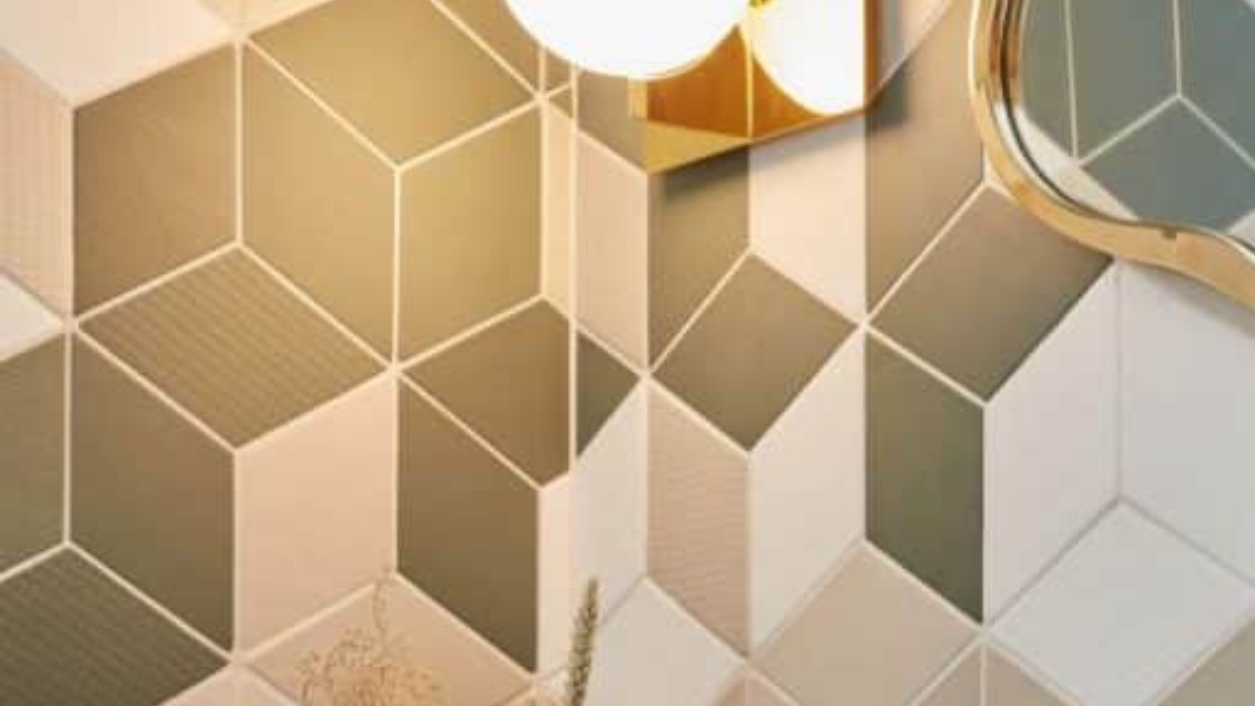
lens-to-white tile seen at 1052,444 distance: 2.45 m
